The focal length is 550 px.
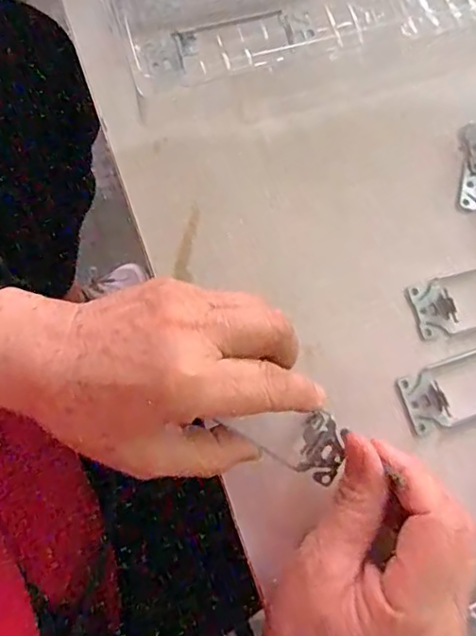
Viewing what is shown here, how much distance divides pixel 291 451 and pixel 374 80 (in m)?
0.24

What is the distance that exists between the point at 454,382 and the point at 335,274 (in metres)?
0.09

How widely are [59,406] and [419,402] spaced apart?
0.21 meters

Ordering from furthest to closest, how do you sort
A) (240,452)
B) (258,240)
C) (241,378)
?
(258,240), (240,452), (241,378)

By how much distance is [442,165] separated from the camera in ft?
1.19

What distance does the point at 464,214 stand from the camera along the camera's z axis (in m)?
0.36

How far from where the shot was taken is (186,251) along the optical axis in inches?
13.32

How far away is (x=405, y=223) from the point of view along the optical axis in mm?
358

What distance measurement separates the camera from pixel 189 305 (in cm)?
26.9

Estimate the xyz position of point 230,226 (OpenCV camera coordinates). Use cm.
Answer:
(-0.5, -6.2, 34.3)

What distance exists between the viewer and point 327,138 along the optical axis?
352 mm

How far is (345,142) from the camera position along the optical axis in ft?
1.16

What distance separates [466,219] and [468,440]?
13.3 cm

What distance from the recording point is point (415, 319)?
1.152 feet

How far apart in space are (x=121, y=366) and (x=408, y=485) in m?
0.14

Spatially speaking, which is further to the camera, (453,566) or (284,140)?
(284,140)

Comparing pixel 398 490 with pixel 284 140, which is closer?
pixel 398 490

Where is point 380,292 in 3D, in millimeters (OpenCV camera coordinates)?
(87, -21, 352)

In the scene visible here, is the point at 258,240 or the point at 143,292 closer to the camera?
the point at 143,292

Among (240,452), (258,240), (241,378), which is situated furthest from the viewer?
(258,240)

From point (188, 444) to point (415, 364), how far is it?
0.15 metres

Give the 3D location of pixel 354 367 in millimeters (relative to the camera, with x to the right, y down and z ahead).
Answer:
(68, 23, 347)

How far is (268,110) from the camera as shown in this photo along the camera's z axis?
34.1 centimetres
